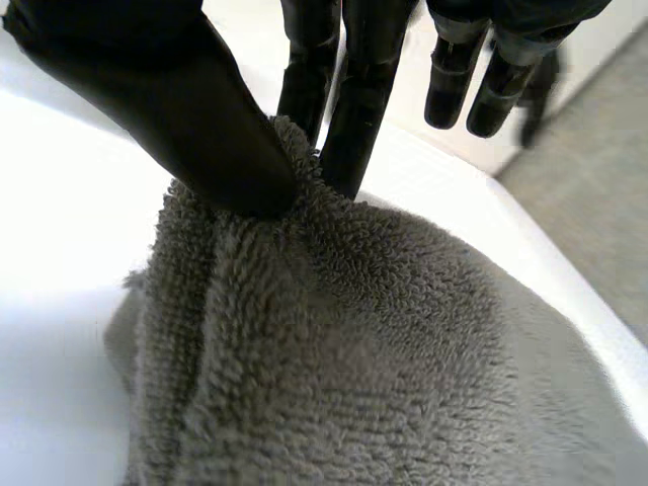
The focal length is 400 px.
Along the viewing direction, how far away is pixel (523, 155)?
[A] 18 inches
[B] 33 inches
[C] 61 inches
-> B
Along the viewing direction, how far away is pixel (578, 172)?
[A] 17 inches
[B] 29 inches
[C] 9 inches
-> B
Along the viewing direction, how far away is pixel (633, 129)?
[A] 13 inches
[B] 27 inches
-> B
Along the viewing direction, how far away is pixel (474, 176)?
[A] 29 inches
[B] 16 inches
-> A
